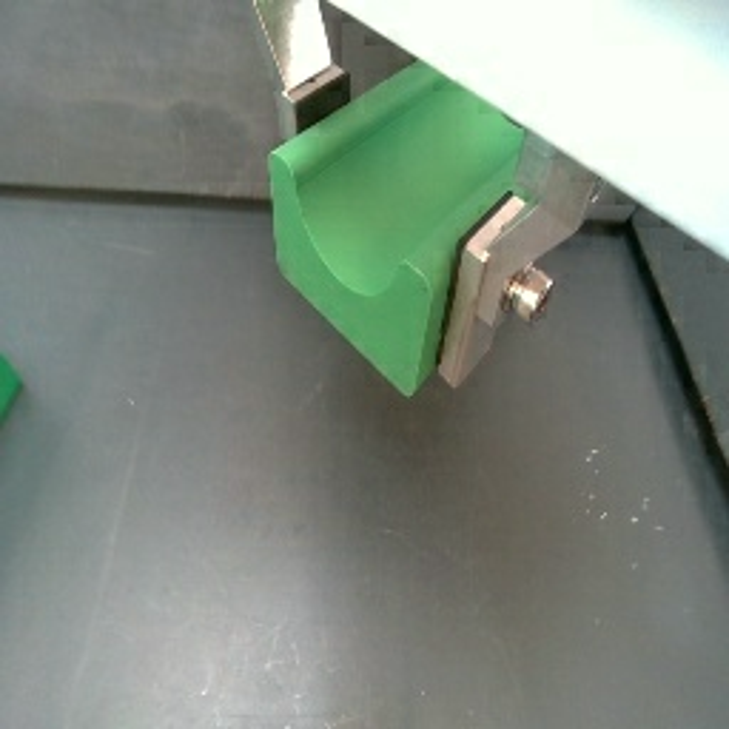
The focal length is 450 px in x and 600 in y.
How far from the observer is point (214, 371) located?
0.675 ft

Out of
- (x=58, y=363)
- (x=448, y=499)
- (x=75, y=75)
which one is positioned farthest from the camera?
(x=75, y=75)

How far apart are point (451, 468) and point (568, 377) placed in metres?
0.07

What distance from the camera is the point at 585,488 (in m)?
0.19

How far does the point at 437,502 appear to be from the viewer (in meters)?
0.18

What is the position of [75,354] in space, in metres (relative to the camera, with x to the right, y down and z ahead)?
(-0.131, -0.005, 0.207)

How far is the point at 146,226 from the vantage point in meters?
0.25

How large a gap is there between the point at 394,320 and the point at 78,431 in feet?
0.49

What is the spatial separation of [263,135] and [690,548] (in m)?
0.25

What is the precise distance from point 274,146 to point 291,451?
0.13 metres

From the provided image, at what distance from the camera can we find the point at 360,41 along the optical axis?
0.775 feet

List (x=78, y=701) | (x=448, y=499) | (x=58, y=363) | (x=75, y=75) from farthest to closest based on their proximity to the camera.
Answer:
(x=75, y=75)
(x=58, y=363)
(x=448, y=499)
(x=78, y=701)

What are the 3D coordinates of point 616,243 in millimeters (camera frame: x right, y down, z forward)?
(151, -54, 256)

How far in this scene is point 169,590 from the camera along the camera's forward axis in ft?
0.53

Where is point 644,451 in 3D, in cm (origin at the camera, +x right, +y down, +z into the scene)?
(12.8, 2.8, 19.5)

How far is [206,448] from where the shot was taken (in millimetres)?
188

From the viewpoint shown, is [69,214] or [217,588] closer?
[217,588]

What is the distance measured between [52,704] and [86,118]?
216 millimetres

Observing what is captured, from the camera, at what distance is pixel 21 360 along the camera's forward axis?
20.5cm

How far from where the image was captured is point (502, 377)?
211mm

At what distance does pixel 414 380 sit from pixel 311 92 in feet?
0.25

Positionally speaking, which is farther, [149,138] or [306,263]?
[149,138]

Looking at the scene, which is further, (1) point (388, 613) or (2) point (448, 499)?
(2) point (448, 499)
